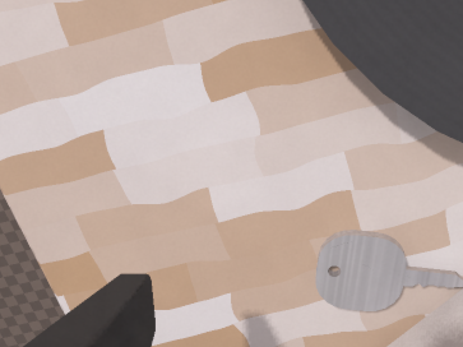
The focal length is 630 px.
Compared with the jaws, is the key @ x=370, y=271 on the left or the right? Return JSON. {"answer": "right"}
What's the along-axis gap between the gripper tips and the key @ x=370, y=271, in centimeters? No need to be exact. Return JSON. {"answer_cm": 5}
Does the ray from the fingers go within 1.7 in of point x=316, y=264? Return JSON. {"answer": true}
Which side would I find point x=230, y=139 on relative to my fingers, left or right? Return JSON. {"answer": "left"}
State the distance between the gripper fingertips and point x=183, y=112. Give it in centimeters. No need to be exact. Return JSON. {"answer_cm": 7}
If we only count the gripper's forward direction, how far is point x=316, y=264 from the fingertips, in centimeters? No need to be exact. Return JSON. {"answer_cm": 6}
